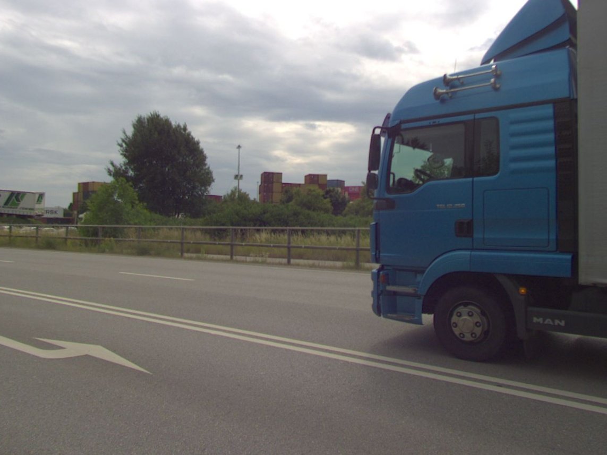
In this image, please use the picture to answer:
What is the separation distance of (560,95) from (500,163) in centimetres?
81

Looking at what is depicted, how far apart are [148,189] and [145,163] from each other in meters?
3.02

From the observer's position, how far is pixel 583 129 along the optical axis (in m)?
4.86

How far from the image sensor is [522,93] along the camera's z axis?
17.2 feet

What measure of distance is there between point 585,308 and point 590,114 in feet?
5.45

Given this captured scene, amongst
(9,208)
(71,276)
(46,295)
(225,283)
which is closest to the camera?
(46,295)

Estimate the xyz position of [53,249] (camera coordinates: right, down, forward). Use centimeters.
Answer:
(-1194, 104, 2472)

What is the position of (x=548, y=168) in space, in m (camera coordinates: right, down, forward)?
(2.25, -0.54, 5.02)

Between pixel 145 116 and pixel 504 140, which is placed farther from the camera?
pixel 145 116

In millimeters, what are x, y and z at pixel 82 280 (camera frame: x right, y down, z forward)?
(-5396, 1247, 12622)

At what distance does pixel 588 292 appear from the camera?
4987 millimetres

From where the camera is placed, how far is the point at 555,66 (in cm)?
510

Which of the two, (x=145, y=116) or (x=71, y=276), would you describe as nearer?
(x=71, y=276)

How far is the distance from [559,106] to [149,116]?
183 feet

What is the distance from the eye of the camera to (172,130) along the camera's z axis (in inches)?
2144

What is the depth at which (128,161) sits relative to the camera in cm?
5455

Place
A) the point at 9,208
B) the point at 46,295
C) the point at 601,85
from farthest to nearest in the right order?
the point at 9,208 → the point at 46,295 → the point at 601,85

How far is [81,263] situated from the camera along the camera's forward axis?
18.2 m

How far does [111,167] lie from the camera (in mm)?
54141

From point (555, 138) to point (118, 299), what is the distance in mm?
7594

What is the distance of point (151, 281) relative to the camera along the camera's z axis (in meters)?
12.5

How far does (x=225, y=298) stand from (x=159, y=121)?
4952cm
